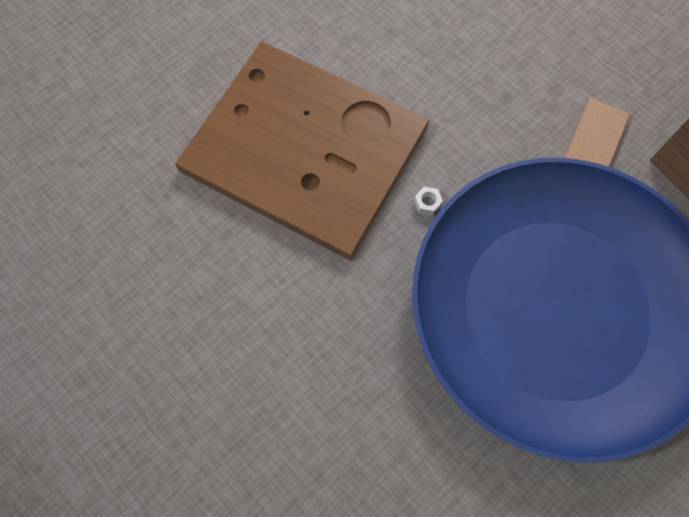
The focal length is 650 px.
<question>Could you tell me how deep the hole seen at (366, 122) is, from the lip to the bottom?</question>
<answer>0.004 metres</answer>
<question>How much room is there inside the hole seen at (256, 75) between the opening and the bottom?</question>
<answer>0.005 metres</answer>
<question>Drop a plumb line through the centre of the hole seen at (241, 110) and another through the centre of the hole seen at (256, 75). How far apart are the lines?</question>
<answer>0.029 metres</answer>
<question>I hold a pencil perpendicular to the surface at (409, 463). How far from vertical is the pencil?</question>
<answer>0°</answer>
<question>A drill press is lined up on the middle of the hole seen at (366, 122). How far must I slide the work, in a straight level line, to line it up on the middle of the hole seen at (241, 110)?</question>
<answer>0.086 metres</answer>
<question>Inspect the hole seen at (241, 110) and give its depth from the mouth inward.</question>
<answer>0.004 metres</answer>
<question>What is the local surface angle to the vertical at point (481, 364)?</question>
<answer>72°</answer>
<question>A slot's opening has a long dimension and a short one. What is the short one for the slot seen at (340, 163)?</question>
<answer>0.008 metres</answer>
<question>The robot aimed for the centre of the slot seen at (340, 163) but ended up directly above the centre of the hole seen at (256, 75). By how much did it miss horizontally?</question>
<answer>0.090 metres</answer>
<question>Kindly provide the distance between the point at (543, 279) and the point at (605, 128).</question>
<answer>0.118 metres</answer>
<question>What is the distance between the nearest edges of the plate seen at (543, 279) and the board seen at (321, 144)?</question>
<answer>0.038 metres</answer>
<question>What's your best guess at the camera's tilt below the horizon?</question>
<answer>71°</answer>
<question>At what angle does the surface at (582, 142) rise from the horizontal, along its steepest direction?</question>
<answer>0°</answer>
